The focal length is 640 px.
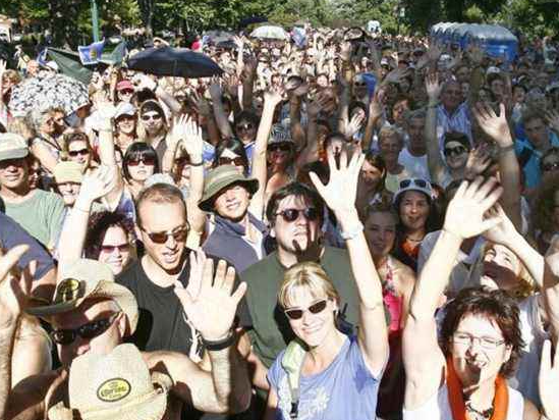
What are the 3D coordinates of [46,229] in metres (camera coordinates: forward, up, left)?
(4.70, -0.14, 1.68)

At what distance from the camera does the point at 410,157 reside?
6228 millimetres

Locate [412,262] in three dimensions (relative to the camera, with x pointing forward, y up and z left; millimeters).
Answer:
(4358, -355, -906)

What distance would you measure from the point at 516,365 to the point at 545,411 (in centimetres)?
62

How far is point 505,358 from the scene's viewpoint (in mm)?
2682

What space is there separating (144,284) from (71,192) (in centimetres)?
189

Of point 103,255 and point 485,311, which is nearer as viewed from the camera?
point 485,311

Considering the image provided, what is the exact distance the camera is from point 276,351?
3.35 m

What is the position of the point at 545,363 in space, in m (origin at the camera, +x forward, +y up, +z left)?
(2.27, -0.54, -0.94)

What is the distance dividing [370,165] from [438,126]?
6.77 ft

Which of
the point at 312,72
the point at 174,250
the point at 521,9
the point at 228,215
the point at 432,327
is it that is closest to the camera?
the point at 432,327

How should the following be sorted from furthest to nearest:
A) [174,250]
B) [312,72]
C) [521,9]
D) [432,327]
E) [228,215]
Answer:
[521,9] → [312,72] → [228,215] → [174,250] → [432,327]

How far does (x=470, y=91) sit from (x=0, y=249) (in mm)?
6697

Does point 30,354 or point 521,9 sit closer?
point 30,354

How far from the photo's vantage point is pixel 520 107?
8.69 meters

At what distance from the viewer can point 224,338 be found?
265 centimetres

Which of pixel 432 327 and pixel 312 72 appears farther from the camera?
pixel 312 72

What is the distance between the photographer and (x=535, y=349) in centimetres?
301

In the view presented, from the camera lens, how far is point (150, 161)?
17.2ft

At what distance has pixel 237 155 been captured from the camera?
522 cm

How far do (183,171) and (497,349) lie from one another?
3481mm

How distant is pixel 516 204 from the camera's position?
13.5 ft

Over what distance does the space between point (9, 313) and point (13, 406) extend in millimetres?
347
